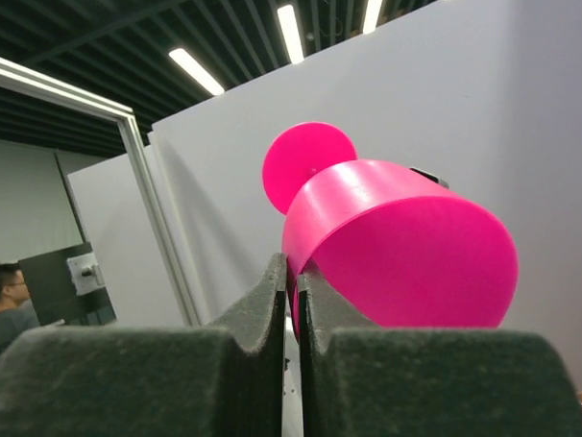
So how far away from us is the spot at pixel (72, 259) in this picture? ~118.9 centimetres
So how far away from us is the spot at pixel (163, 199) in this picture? ~99.7 centimetres
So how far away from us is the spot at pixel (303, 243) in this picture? ~13.4 centimetres
